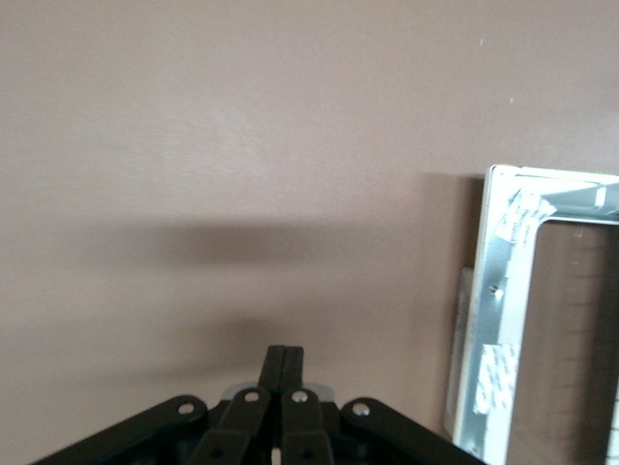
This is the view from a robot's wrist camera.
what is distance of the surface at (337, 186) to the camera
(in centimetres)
26.6cm.
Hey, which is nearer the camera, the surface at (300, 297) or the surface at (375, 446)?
The surface at (375, 446).
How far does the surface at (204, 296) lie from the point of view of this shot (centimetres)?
25.6cm.
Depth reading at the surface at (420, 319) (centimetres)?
28.9cm.
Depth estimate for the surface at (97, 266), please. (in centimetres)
24.1cm.
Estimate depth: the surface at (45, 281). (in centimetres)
23.6cm.
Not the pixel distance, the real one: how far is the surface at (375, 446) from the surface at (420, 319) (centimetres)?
20.9cm.
